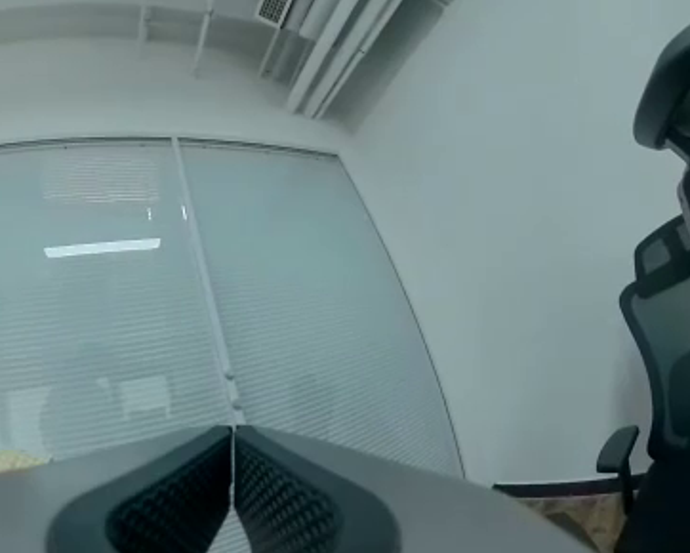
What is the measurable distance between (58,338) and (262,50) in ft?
8.531

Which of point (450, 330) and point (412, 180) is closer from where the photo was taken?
point (450, 330)

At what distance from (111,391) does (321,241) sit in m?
1.145

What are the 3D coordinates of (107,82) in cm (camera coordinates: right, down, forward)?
(-127.5, -121.2, 113.9)

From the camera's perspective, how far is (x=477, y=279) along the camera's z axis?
155.7 centimetres

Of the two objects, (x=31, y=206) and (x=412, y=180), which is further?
(x=412, y=180)

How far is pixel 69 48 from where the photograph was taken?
3.532 feet

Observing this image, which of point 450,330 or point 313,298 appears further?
point 450,330

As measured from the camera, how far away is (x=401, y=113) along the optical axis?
1.865 meters

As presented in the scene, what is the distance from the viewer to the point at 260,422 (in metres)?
0.899

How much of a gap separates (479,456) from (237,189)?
184.7 centimetres

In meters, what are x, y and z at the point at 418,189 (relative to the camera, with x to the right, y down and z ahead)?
(0.457, -0.520, 1.811)

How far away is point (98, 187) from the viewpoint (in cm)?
88.4

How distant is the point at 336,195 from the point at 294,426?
1.281 meters

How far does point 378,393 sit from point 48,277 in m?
1.413

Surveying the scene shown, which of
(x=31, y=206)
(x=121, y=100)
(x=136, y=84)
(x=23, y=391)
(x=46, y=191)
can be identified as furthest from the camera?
(x=136, y=84)

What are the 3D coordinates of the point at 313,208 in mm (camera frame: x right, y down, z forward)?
(-159, -366, 1558)

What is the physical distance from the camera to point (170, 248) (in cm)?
97.5

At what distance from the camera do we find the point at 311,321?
122.2 centimetres

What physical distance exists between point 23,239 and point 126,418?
786mm

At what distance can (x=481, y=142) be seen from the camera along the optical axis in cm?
152.1

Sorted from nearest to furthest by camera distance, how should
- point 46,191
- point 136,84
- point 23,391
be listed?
point 23,391 → point 46,191 → point 136,84

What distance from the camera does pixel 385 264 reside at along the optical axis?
169.7 cm
